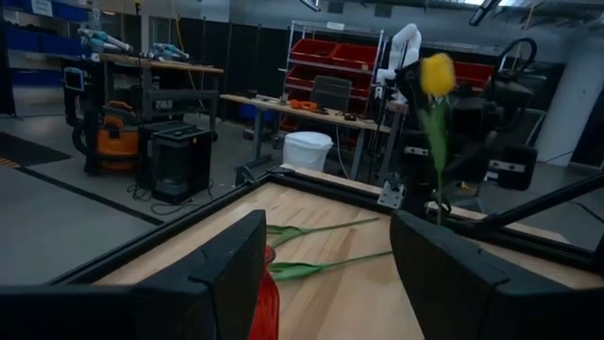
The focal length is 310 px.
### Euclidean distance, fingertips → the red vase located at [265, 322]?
~25.6cm.

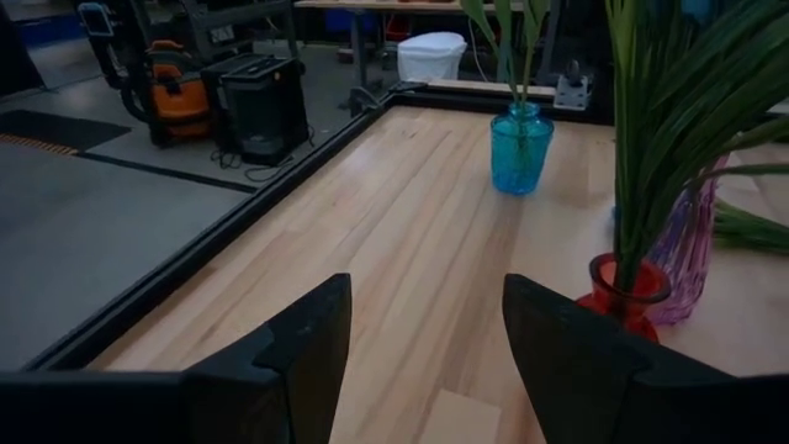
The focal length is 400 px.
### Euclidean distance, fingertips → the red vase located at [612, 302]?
~13.3cm.

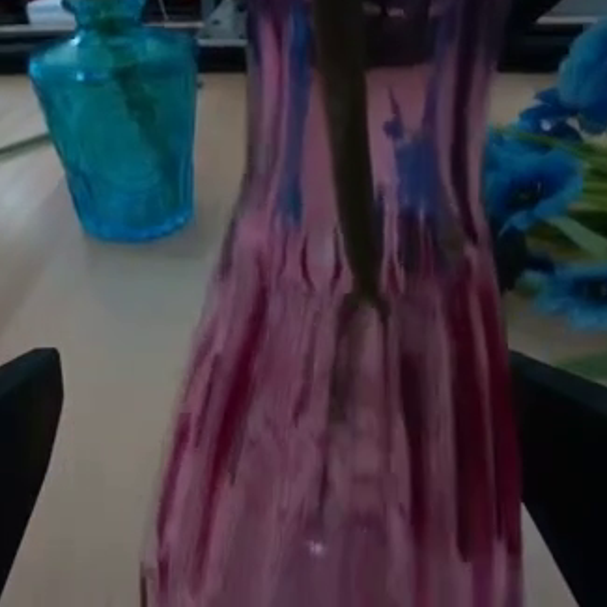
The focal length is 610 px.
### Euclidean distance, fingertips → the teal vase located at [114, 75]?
~16.3cm.

